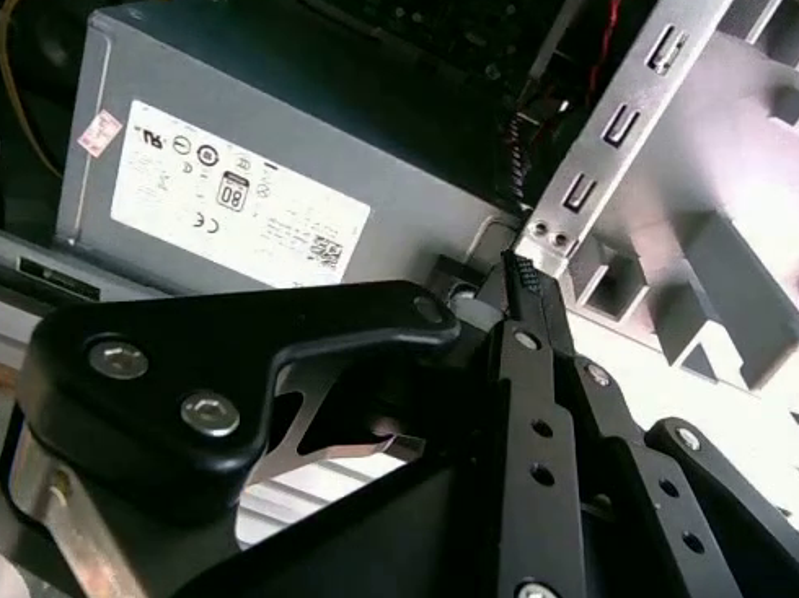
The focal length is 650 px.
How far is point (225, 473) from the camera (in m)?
0.07
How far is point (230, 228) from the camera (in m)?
0.21
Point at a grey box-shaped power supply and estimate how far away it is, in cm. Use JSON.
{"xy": [255, 149], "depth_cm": 19.9}
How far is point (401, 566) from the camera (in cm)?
7.2
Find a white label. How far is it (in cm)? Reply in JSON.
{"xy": [193, 189], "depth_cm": 20.7}
